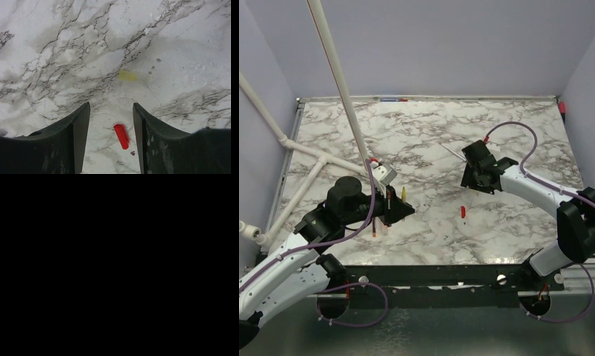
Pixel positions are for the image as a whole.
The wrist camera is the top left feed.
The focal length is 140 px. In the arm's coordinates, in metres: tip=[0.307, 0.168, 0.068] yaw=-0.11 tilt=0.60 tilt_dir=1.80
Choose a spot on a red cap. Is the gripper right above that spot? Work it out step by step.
Red cap: pixel (121, 136)
Where the gripper would land: (121, 90)
Gap right in the picture ≈ 0.003 m
Gap up in the picture ≈ -0.069 m
Picture right, in the arm's axes = (cos(yaw), sin(yaw)) = (cos(-0.11), sin(-0.11)) = (0.994, -0.110)
Picture up, in the arm's axes = (-sin(yaw), cos(yaw)) = (0.110, 0.994)
Move = gap right · picture right + gap up · picture up = 0.003 · (0.994, -0.110) + (-0.069) · (0.110, 0.994) = (-0.005, -0.069) m
Target = tip + move = (0.307, 0.168) + (-0.005, -0.069) = (0.302, 0.099) m
Length of the move = √((-0.005)² + (-0.069)²) = 0.069 m
Lined up (within 0.02 m)? 0.069 ≥ 0.02, so no
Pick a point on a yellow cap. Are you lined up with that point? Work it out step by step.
Yellow cap: pixel (127, 75)
Where the gripper would land: (121, 90)
Gap right in the picture ≈ 0.010 m
Gap up in the picture ≈ 0.022 m
Picture right, in the arm's axes = (cos(yaw), sin(yaw)) = (cos(-0.11), sin(-0.11)) = (0.994, -0.110)
Picture up, in the arm's axes = (-sin(yaw), cos(yaw)) = (0.110, 0.994)
Move = gap right · picture right + gap up · picture up = 0.010 · (0.994, -0.110) + 0.022 · (0.110, 0.994) = (0.012, 0.021) m
Target = tip + move = (0.307, 0.168) + (0.012, 0.021) = (0.319, 0.189) m
Length of the move = √(0.012² + 0.021²) = 0.024 m
Lined up (within 0.02 m)? 0.024 ≥ 0.02, so no
